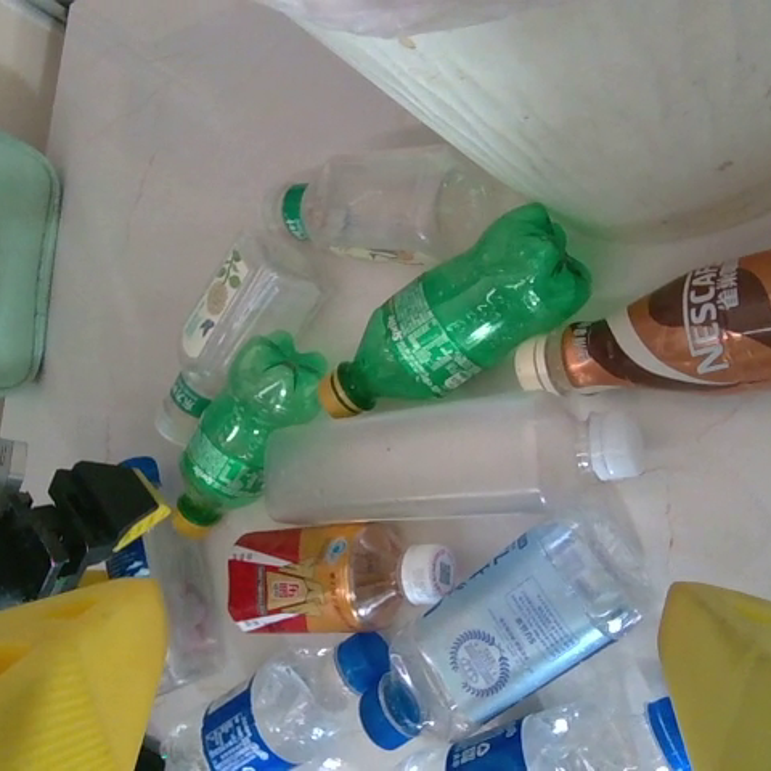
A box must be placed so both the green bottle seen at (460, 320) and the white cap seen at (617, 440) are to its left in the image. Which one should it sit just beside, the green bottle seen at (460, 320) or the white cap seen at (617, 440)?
The white cap.
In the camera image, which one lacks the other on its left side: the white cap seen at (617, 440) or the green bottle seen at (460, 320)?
The green bottle.
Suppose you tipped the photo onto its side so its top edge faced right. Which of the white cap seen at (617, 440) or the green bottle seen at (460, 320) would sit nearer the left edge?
The white cap.
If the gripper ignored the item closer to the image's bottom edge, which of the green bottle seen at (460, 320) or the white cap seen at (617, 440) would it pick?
The green bottle.
